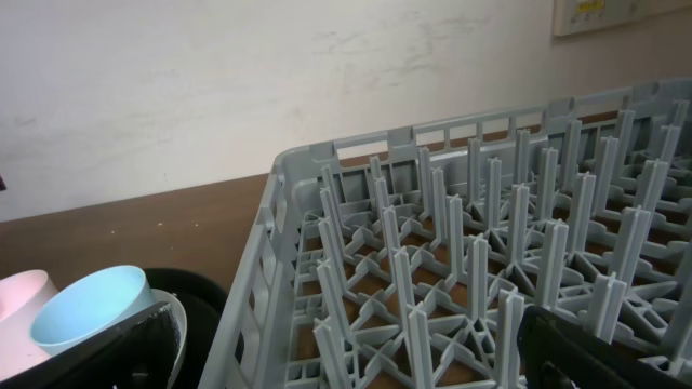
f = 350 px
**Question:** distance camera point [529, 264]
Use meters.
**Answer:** 0.308

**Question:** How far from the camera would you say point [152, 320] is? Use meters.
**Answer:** 0.084

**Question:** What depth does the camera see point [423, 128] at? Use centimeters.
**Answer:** 41.6

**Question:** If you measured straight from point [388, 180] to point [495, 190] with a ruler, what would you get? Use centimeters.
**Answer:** 14.2

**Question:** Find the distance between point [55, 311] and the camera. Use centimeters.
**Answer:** 26.1

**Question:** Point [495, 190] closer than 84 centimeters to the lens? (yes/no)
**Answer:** yes

